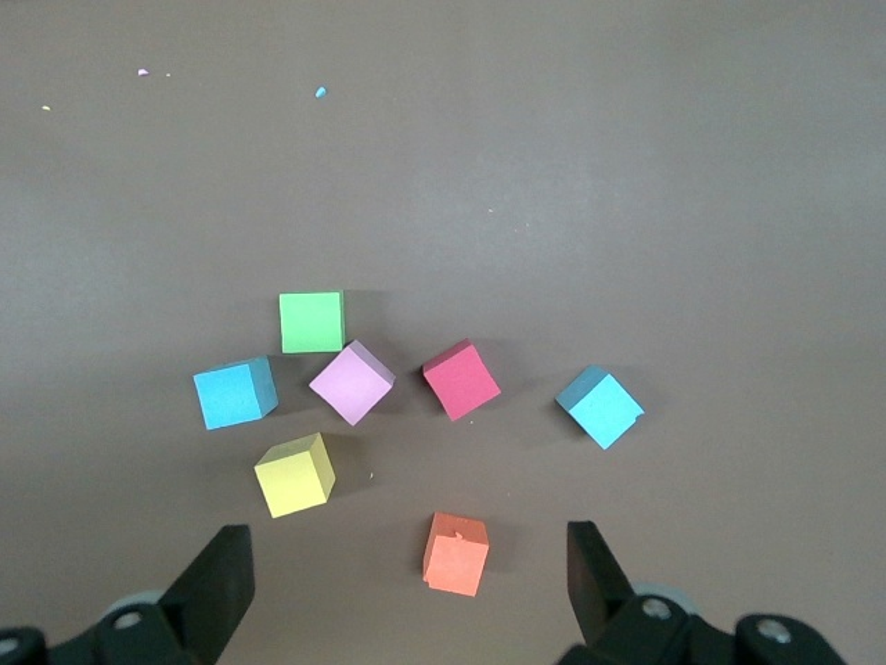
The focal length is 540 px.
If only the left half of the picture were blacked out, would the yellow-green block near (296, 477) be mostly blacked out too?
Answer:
Yes.
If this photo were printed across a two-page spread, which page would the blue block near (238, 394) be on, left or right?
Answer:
Left.
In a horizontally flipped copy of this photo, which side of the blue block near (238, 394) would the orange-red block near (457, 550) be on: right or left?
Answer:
Left.
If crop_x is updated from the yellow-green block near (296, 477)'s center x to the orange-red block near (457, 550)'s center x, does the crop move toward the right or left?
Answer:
Right.
